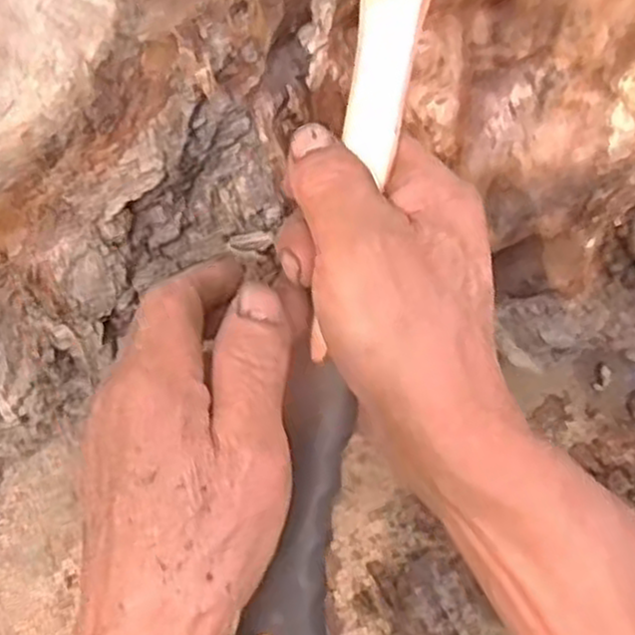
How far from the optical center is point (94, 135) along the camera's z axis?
357 millimetres

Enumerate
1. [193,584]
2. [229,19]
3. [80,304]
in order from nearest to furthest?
[193,584] < [229,19] < [80,304]

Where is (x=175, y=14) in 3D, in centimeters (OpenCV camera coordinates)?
(-6.0, -12.8, 32.3)

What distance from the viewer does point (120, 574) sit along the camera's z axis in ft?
0.842

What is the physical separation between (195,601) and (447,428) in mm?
98

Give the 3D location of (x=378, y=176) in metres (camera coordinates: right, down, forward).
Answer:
(0.023, -0.054, 0.304)

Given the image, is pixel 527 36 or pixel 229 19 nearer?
pixel 229 19

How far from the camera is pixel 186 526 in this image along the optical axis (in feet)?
0.833

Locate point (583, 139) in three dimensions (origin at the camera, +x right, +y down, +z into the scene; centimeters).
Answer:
(18.3, -12.4, 54.8)

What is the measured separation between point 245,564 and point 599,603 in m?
0.122

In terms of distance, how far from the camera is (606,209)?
1.898 feet

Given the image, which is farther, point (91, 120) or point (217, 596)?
point (91, 120)

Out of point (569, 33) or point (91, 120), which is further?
point (569, 33)

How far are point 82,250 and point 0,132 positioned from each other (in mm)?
67

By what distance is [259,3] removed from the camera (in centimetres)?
34.6

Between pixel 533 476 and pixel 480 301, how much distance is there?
0.061 m

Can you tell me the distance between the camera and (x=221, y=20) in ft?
1.080

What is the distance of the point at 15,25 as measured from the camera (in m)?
0.350

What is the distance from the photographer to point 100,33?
32.8cm

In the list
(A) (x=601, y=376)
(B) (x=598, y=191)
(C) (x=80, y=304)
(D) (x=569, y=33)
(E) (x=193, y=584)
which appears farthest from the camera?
(A) (x=601, y=376)

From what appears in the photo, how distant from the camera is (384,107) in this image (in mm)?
306

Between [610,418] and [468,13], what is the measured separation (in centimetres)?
52.2

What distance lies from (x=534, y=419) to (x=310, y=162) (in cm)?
63.9
